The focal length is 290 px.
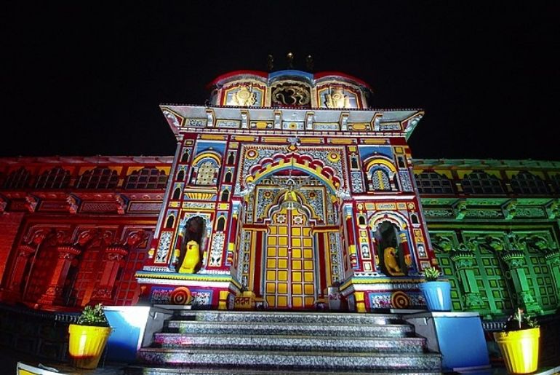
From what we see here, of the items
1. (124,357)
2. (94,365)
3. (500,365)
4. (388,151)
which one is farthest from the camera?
(388,151)

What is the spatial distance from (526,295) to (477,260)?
5.90 feet

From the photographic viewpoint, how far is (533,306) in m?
10.1

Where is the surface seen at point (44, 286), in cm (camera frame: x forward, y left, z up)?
(1095, 891, -375)

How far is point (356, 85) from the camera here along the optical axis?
38.2 feet

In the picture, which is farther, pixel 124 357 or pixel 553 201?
pixel 553 201

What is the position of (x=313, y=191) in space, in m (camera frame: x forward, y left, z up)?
(11.55, -1.35, -0.15)

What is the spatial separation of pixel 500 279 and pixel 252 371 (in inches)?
442

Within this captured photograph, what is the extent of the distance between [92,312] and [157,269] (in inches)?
137

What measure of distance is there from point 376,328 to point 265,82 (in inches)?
369

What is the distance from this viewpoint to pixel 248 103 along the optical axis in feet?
35.5

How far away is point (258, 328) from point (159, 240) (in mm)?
4190

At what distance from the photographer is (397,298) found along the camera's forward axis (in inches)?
288

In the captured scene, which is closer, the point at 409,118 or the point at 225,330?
the point at 225,330

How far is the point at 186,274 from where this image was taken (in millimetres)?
7438

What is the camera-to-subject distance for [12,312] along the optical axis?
8219 mm

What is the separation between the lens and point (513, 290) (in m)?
10.7

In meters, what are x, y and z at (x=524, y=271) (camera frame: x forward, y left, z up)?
(10.87, -9.20, -3.14)

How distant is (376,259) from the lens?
7977mm

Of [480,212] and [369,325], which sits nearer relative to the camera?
[369,325]

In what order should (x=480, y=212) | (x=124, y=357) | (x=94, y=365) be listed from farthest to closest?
(x=480, y=212), (x=124, y=357), (x=94, y=365)

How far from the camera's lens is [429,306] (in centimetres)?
534

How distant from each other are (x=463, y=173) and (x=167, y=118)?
478 inches
